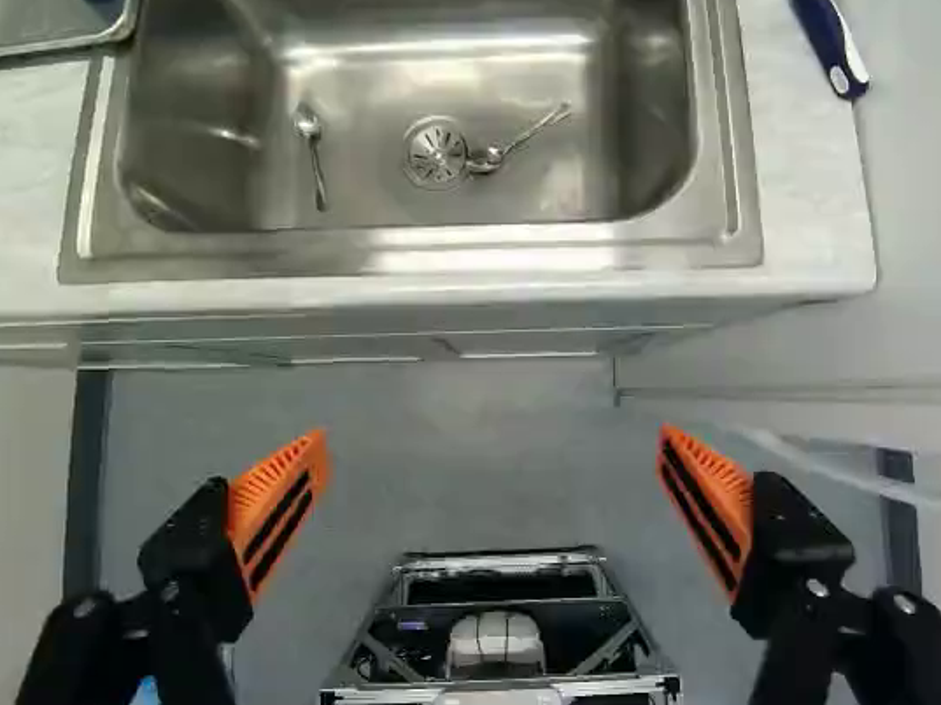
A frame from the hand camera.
- How wide is the drain at pixel (435, 149), so I know how far to open the claw, in m?
= 0.088
